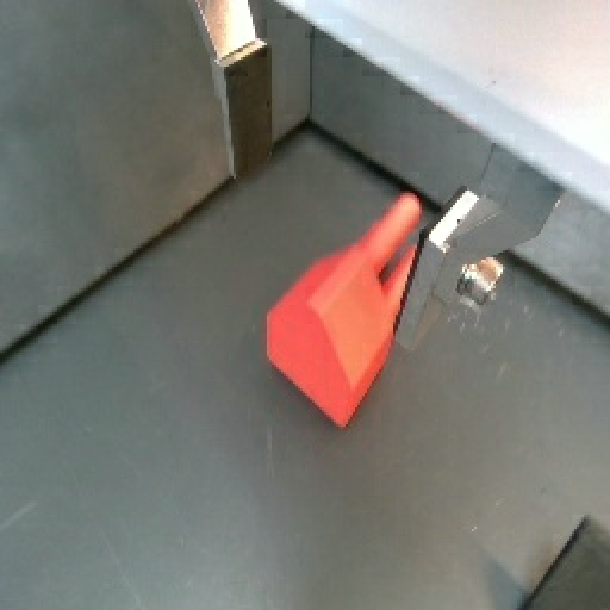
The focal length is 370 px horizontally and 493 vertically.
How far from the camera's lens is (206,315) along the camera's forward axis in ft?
0.74

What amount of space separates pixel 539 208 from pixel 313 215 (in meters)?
0.19

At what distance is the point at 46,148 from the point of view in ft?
0.70

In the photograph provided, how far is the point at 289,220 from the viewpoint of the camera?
0.27 metres

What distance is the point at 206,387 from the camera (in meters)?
0.20

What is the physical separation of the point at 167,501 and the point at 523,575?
0.525ft

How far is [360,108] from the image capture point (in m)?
0.30

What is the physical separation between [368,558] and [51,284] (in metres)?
0.21

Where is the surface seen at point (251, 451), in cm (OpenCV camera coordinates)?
(-2.3, 5.4, 18.6)

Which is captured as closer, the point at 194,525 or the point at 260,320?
the point at 194,525

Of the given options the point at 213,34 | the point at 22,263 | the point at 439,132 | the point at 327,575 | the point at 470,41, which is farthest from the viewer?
the point at 439,132

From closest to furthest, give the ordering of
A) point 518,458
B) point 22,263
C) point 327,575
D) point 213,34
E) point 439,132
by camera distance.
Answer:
point 213,34 → point 327,575 → point 518,458 → point 22,263 → point 439,132

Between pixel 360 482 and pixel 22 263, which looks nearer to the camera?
pixel 360 482

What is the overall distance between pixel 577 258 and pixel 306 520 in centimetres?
19.9

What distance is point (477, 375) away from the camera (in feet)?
0.68

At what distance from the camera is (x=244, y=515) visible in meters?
0.17

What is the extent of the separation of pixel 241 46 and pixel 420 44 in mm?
94

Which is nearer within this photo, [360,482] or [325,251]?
[360,482]

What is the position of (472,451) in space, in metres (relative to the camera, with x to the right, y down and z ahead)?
(0.088, 0.054, 0.186)

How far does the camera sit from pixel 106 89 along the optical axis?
23.1 centimetres

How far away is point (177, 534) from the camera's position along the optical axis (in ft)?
0.55

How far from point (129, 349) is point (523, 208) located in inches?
7.87

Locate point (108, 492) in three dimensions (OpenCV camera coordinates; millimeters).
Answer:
(-90, 66, 176)
